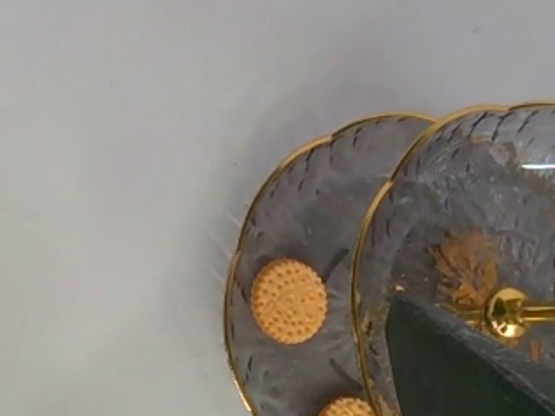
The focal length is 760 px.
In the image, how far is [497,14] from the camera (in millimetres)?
549

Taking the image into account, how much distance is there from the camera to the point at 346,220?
1.533 ft

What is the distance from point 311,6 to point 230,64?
71 mm

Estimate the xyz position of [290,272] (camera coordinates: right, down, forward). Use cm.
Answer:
(0.6, 3.8, 44.9)

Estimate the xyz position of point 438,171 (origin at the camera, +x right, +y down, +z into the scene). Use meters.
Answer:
(0.066, -0.015, 0.330)

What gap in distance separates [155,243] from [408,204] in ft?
0.55

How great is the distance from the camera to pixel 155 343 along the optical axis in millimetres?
427

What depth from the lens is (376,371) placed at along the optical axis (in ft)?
1.03

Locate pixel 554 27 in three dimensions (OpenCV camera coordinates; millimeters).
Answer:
(192, -128, 565)

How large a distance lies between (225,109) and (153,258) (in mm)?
103

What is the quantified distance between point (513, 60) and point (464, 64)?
4.0 centimetres

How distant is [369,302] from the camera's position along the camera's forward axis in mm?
319

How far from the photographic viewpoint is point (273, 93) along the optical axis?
1.568 feet

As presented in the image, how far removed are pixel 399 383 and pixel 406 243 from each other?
0.587 ft

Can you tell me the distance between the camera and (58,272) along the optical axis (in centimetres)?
41.3

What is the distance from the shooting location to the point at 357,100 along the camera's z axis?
0.50m

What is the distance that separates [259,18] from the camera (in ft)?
1.58

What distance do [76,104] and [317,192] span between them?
0.15m
